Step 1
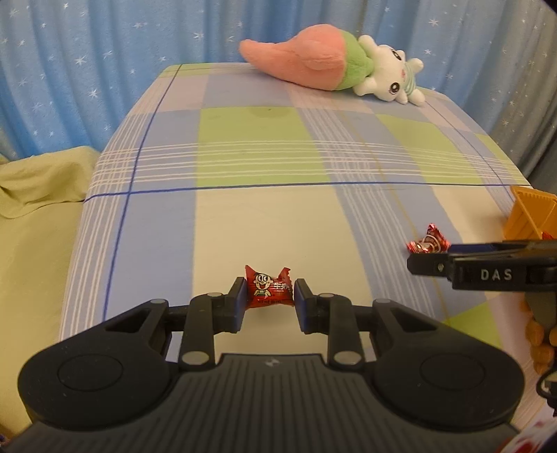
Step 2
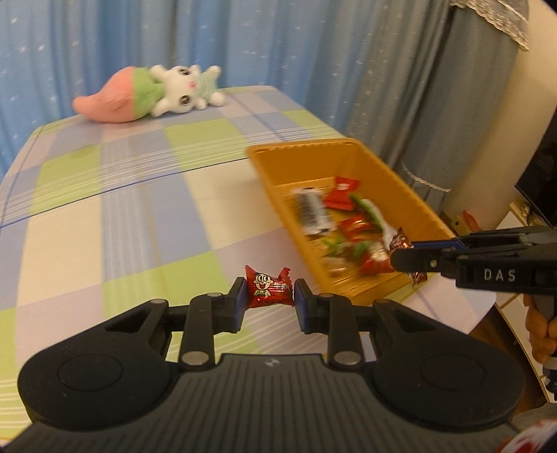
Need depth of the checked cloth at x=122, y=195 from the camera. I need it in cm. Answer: 36.2 cm
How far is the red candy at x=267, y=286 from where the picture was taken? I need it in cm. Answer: 14.9 cm
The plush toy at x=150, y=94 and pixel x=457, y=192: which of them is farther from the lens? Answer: pixel x=457, y=192
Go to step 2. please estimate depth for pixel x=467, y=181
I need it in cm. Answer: 128.2 cm
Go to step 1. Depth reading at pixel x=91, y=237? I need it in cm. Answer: 21.3 cm
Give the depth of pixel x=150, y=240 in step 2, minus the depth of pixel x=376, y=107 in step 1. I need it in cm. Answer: -11.8 cm
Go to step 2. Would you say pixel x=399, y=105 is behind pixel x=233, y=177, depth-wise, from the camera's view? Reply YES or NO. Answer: YES
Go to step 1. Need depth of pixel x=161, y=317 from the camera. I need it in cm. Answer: 8.3 cm
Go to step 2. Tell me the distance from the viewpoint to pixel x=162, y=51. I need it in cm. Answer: 59.1 cm
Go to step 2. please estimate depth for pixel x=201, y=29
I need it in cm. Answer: 65.2 cm
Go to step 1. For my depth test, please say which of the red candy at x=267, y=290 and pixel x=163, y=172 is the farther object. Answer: pixel x=163, y=172
